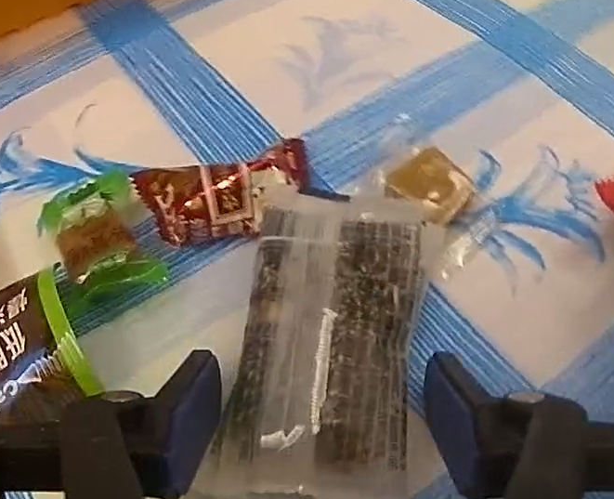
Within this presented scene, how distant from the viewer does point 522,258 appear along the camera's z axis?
19.5 cm

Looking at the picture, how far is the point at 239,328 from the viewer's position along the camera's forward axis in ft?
0.611

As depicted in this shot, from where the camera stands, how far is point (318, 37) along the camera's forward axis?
0.258m

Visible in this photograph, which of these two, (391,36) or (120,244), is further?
(391,36)

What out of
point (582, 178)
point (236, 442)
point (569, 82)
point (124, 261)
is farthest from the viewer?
point (569, 82)

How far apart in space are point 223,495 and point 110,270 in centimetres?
7.2

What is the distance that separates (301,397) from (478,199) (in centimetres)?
9.4

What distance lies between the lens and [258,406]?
5.81 inches

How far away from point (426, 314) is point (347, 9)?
5.60 inches

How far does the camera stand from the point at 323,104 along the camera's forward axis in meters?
0.236

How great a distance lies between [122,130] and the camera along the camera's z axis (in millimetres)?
234

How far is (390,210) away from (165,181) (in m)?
0.067

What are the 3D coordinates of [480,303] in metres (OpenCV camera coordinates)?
(0.048, 0.015, 0.187)

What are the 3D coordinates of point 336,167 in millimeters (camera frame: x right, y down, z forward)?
(9, -26, 219)

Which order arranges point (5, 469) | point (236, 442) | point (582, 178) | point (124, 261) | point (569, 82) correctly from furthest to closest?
point (569, 82) → point (582, 178) → point (124, 261) → point (236, 442) → point (5, 469)

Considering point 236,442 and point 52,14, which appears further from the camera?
point 52,14

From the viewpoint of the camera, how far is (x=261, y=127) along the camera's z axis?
0.231 m

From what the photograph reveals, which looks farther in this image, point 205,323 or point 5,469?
point 205,323

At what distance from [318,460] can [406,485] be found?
0.020m

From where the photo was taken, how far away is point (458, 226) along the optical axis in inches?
7.99

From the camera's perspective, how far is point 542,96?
0.767ft

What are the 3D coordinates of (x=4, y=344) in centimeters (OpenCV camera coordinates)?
(-7.7, 2.5, 16.4)

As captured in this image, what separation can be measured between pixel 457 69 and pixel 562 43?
0.048 m
